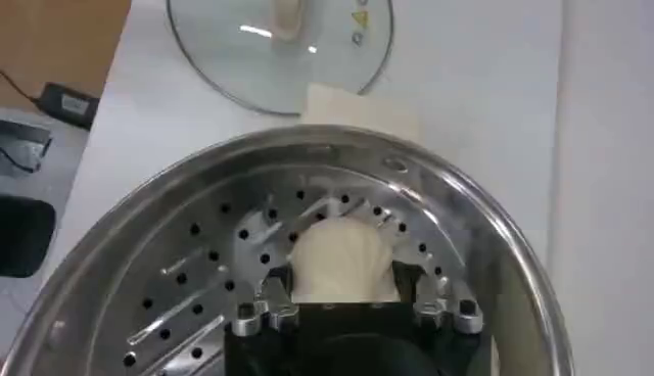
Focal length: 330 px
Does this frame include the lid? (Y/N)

Y

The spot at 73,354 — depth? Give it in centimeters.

~18.6 cm

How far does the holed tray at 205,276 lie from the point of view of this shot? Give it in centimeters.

~22.7 cm

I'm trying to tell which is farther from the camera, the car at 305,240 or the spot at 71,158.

not in the image

